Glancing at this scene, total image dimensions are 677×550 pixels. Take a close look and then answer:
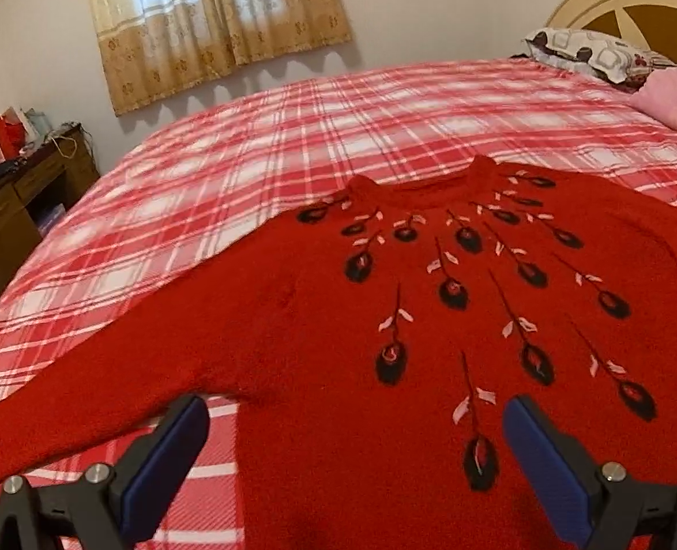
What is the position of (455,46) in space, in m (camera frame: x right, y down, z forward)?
(0.684, -1.400, 1.715)

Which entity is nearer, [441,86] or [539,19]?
[441,86]

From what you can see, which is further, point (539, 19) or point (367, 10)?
point (367, 10)

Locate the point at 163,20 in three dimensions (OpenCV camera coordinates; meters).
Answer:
(-0.987, -1.430, 1.391)

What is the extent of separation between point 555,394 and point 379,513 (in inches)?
4.17

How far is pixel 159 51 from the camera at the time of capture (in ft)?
4.916

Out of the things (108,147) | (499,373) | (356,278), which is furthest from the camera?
(108,147)

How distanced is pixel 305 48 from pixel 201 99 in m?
0.667

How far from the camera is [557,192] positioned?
287mm

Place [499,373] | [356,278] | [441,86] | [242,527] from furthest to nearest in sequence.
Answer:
[441,86] > [356,278] > [499,373] > [242,527]

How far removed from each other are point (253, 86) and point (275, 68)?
0.164 meters

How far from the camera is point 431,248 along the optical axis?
25.8 cm

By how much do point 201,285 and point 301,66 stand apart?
6.249ft

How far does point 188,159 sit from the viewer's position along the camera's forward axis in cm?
62.5

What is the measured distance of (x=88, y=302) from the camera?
1.056 ft

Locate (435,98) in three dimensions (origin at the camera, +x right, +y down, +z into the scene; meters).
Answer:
(0.193, -0.363, 0.631)

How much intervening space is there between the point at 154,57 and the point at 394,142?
1879 mm

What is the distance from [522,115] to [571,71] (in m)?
0.594

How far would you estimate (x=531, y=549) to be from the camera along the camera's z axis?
9.6 centimetres

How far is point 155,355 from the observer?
0.753 feet

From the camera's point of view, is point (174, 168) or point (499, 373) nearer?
point (499, 373)

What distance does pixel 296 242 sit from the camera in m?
0.300

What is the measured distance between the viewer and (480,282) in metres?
0.221
